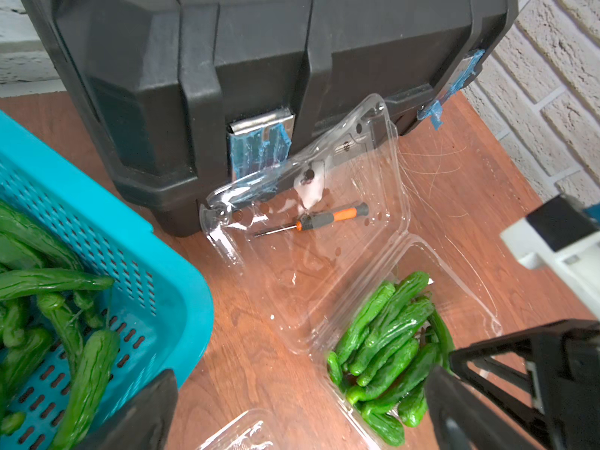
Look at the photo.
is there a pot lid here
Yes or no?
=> No.
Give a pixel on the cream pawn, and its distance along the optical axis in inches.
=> Not visible.
Right or left: which way to slide the gripper toward the screwdriver at pixel <323, 220>?
=> right
Point to the teal basket, then give the depth in inches.
=> <168, 272>, 5.3 inches
What is the lateral distance, with direction, from the gripper tips to the lid at pixel <358, 249>? Measure in inches. Just the number. Count left as positive.
=> -2.4
Does the hand's line of travel pass the black toolbox at pixel <261, 58> at a distance of 2 inches or less? Yes or no?
=> No.
